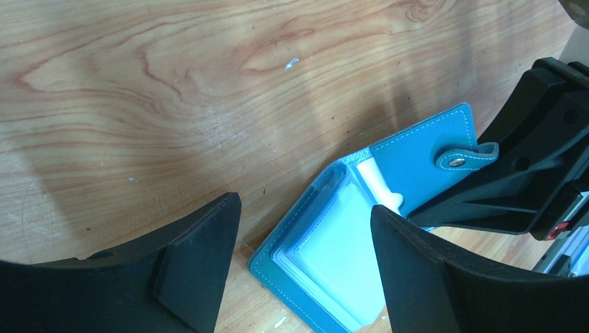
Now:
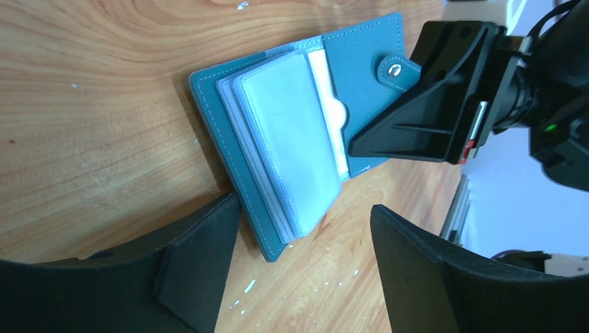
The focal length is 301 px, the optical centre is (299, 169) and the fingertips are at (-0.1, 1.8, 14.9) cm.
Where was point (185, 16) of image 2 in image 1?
[227, 93]
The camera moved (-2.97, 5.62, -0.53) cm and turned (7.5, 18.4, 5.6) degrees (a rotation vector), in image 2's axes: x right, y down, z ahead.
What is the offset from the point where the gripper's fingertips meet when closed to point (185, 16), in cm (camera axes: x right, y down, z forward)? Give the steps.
In image 1: (227, 93)
Lens distortion: small
Corrected for the turn = (227, 93) rotated by (-7.5, -18.4, -5.6) degrees = (109, 139)
Parallax in y = 139 - 16 = 123 px
Pixels from centre = 139 - 169 = -30 px
Depth = (focal length × move down - pixels from centre × move ahead) / parallax = (301 × 5.62 - (-30) × (-0.53)) / 123 = (1691.62 - 15.9) / 123 = 1675.72 / 123 = 13.6 cm
Right of the camera ≈ -5.3 cm
Down from the camera ≈ -7.0 cm
From the fingertips = (right, down, depth) - fingertips = (-5.3, -7.0, 13.6) - (-0.1, 1.8, 14.9) = (-5.2, -8.8, -1.3) cm
Between the fingers? no
